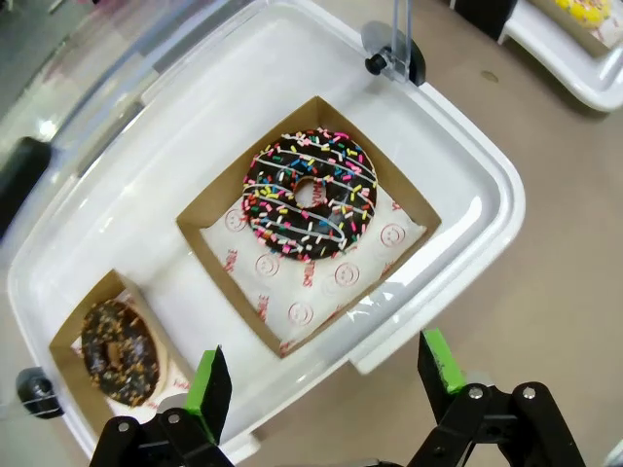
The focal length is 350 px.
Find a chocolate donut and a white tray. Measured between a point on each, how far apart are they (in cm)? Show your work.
Chocolate donut: at (314, 233), depth: about 22.2 cm
White tray: at (237, 85), depth: about 29.0 cm
Offset across the image: about 15.0 cm
Depth offset = 29.0 - 22.2 = 6.8 cm
Total distance = sqrt(offset across the image^2 + depth offset^2) = sqrt(15.0^2 + 6.8^2) = 16.5 cm
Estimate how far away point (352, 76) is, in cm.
26.5
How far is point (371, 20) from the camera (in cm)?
19.9
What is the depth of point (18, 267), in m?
0.301
